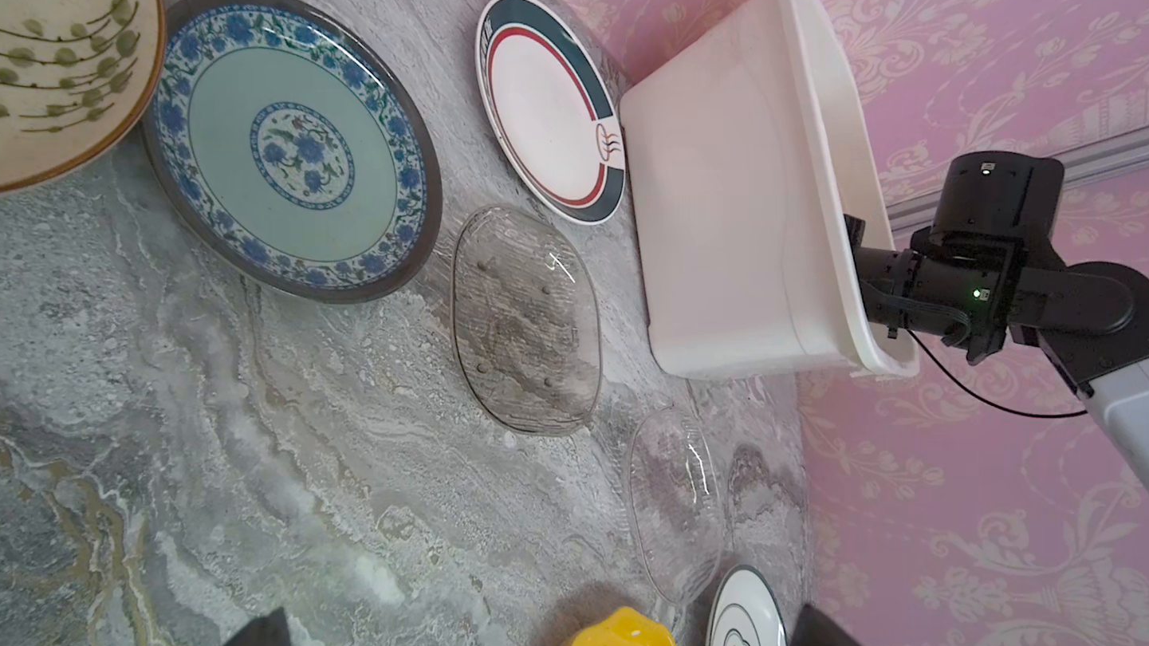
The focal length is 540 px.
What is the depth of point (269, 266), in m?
0.249
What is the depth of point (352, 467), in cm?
26.8
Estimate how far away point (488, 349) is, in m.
0.353
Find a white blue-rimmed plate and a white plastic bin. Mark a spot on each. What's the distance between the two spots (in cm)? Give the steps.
White blue-rimmed plate: at (286, 134), depth ≈ 27.4 cm
White plastic bin: at (749, 154), depth ≈ 44.6 cm
Difference across the image ≈ 30.6 cm
Depth difference = 44.6 − 27.4 = 17.2 cm
Total distance = √(difference across the image² + depth difference²) = √(30.6² + 17.2²) = 35.1 cm
